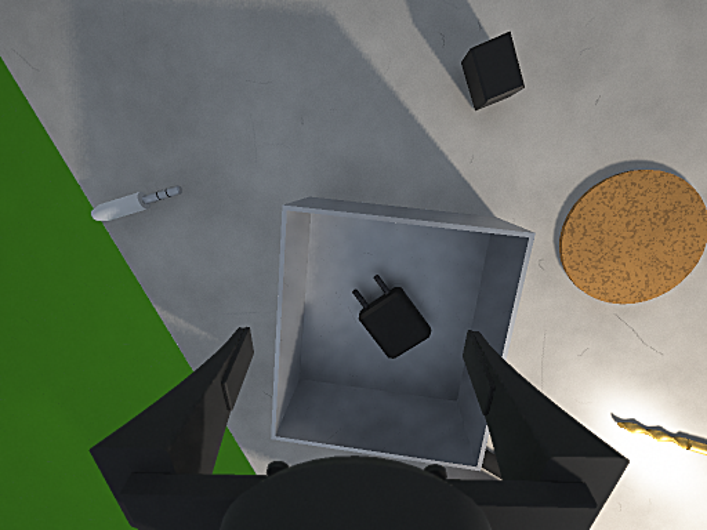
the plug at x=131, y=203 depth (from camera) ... 25.9 cm
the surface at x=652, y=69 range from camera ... 22.1 cm
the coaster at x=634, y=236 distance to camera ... 24.2 cm
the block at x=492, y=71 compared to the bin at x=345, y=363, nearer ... The block
